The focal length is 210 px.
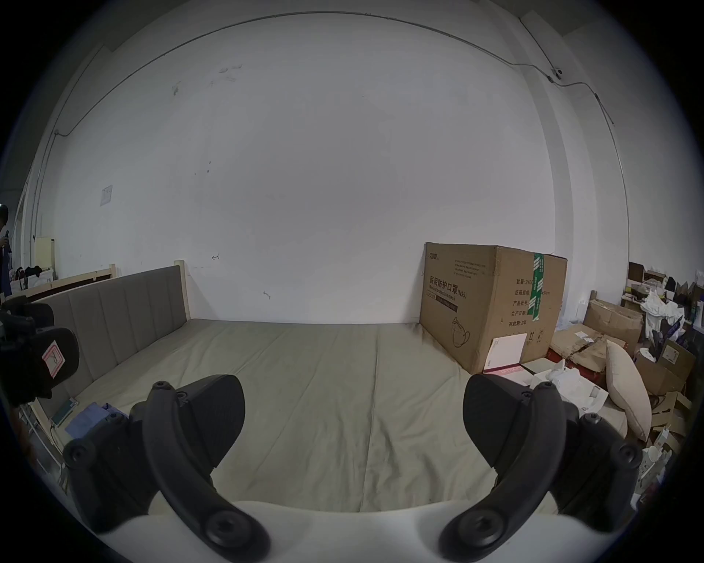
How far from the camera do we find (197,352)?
0.718 m

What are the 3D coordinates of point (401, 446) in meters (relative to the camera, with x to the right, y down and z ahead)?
(0.117, 0.391, 0.385)

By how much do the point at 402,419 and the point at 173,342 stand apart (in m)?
1.052

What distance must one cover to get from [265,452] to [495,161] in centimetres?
189.7

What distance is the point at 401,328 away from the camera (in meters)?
1.139

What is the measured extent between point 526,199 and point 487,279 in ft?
3.880

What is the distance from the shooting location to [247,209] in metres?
1.041

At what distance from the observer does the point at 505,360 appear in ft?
2.170

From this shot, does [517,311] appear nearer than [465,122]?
Yes

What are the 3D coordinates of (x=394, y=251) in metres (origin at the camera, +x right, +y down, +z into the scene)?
(0.242, -0.171, 1.166)

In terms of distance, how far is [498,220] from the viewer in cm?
116.3

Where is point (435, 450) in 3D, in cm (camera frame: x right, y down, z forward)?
(19.6, 39.8, 36.1)

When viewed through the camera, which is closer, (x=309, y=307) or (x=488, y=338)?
(x=488, y=338)

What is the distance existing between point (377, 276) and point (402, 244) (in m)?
0.237

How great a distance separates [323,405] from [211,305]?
1006 millimetres

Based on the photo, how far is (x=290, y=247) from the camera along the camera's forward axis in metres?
1.105

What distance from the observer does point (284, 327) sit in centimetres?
108.6

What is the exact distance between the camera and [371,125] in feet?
3.332

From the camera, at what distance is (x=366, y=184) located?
3.551ft

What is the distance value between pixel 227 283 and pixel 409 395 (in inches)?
43.86
